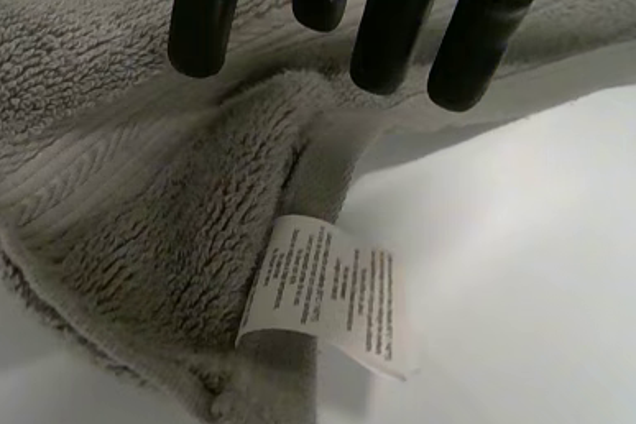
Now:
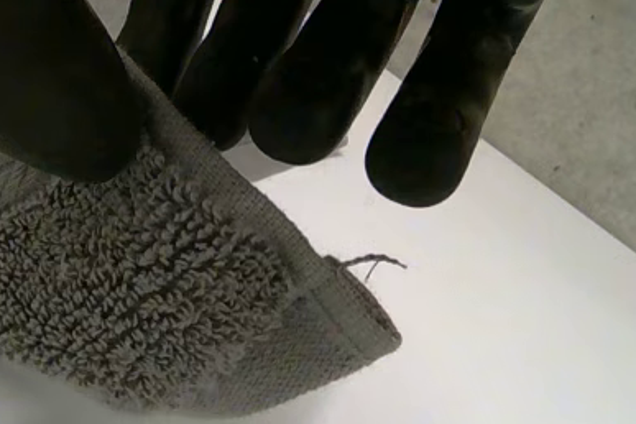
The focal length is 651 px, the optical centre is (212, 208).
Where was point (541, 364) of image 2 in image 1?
out of view
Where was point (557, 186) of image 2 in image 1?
out of view
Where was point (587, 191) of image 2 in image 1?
out of view
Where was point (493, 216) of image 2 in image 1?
out of view
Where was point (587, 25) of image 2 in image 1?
out of view
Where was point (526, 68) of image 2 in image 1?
out of view
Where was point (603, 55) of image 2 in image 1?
out of view
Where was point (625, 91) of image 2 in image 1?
out of view
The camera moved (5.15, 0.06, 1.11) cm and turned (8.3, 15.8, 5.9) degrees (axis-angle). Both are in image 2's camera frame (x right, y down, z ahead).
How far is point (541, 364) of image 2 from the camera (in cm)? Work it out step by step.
Match in image 1: out of view, so can't triangulate
Depth ≈ 40.3 cm
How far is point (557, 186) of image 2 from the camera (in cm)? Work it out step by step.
Match in image 1: out of view, so can't triangulate
Depth ≈ 60.1 cm
